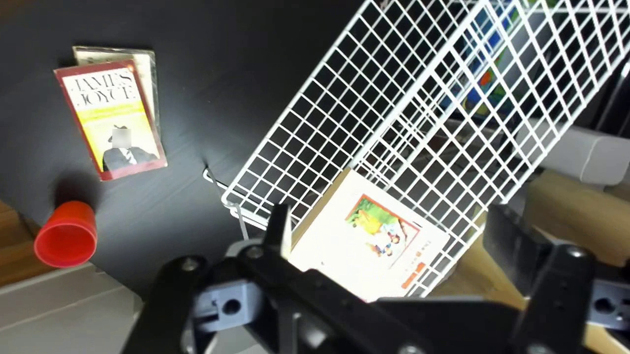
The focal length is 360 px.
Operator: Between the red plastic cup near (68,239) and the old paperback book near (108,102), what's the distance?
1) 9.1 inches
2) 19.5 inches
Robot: 1
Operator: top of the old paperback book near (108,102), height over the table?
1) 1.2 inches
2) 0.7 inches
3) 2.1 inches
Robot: 1
